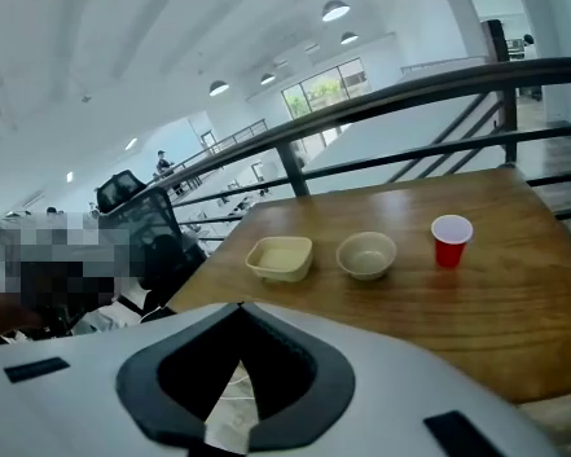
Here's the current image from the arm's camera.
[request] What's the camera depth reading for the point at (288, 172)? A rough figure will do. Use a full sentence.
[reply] The point at (288, 172) appears at a camera distance of 83 centimetres.
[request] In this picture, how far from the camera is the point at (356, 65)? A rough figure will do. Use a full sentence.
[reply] Seen from the camera, the point at (356, 65) lies at a depth of 484 centimetres.
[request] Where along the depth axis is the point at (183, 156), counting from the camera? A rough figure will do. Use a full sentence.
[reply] Along the camera's viewing axis, the point at (183, 156) is 513 centimetres out.
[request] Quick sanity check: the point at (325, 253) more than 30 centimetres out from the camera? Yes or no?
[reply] Yes.
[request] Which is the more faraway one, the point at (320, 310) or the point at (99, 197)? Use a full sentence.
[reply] Checking the point at (320, 310) against the point at (99, 197), the farther from the camera turns out to be the point at (99, 197).
